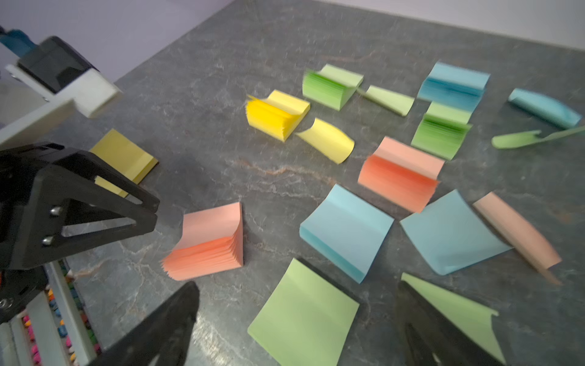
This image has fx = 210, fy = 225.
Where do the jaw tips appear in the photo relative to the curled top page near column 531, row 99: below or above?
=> Below
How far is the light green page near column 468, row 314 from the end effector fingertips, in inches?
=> 7.8 inches
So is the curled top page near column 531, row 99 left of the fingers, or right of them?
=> Right
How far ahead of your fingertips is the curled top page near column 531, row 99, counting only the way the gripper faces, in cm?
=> 23.7 centimeters
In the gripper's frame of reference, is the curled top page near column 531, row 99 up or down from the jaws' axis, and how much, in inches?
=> Up 2.0 inches
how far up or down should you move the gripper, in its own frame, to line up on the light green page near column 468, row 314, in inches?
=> Down 4.0 inches
